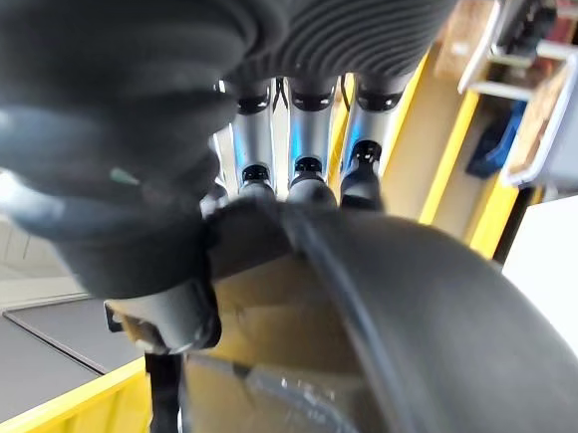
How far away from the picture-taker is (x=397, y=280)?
6.1 cm

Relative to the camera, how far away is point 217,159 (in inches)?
2.69

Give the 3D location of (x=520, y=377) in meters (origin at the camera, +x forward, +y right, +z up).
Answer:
(0.051, 0.040, -0.028)

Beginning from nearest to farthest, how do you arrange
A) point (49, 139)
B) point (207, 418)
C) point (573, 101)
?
point (49, 139)
point (207, 418)
point (573, 101)

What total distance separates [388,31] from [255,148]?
3.23 inches

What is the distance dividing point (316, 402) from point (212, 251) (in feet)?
0.148

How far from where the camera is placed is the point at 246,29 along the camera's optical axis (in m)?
0.047

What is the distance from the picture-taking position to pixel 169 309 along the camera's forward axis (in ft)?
0.245

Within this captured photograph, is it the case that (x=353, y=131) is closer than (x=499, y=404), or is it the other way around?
(x=499, y=404)

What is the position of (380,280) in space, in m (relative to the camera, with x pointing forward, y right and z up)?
(0.062, 0.019, -0.013)

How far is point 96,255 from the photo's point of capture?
0.056 metres

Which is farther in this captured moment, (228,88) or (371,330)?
(228,88)

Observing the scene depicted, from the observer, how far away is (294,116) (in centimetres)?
13.8

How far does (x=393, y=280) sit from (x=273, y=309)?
0.034 meters

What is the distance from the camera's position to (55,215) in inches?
2.03

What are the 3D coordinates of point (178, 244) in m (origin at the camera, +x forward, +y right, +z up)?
(0.067, -0.025, -0.006)

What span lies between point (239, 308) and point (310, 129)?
8.8 centimetres

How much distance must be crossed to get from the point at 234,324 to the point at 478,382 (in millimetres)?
60

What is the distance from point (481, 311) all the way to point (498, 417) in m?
0.017

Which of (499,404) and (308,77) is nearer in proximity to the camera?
(499,404)

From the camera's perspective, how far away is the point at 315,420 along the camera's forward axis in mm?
71

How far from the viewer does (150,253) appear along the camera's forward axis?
0.062m

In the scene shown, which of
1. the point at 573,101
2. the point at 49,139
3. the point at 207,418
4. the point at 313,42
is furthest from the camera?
the point at 573,101
